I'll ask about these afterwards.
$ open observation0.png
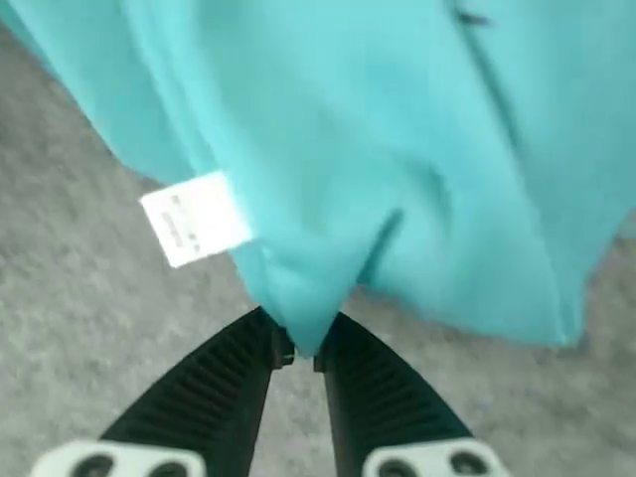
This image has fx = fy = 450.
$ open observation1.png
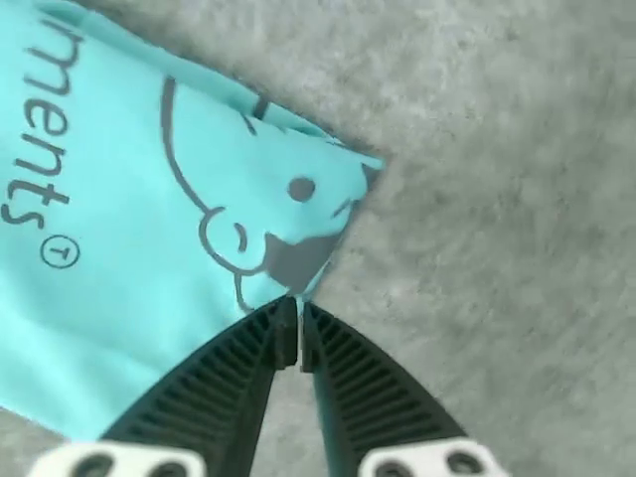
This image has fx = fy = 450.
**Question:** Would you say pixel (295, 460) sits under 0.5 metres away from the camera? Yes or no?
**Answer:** Yes.

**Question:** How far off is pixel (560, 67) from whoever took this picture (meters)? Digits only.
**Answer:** 0.166

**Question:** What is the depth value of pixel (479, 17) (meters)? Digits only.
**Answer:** 0.160

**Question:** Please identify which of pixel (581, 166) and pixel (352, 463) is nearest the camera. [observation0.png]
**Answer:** pixel (352, 463)

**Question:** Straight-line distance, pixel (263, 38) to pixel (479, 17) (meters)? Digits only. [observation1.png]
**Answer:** 0.077

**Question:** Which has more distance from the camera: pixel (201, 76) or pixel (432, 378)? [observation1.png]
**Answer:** pixel (432, 378)

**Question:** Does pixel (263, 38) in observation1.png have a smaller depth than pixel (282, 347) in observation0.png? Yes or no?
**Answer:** No.

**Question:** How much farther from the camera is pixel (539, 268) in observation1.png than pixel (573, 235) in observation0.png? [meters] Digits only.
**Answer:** 0.072

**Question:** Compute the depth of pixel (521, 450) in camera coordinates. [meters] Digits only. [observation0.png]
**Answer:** 0.172

